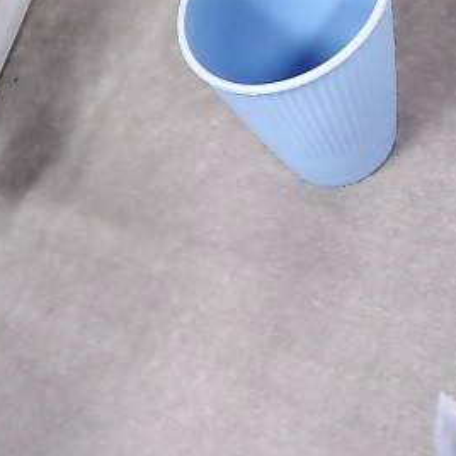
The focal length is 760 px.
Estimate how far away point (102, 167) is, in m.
0.44
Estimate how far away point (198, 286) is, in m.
0.39
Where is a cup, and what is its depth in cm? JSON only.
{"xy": [283, 21], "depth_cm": 35.4}
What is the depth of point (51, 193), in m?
0.45
